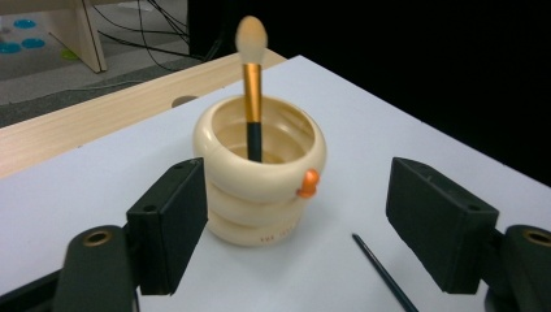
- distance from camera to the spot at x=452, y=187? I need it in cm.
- That's 7.7 centimetres.
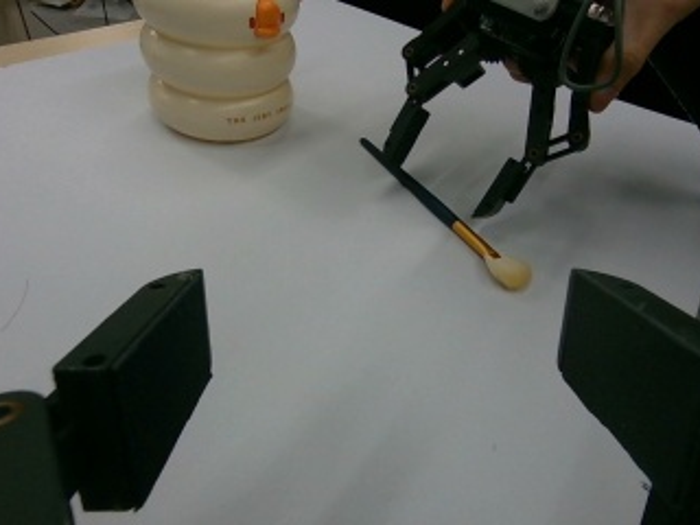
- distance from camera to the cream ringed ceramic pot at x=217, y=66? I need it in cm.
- That's 28.8 centimetres.
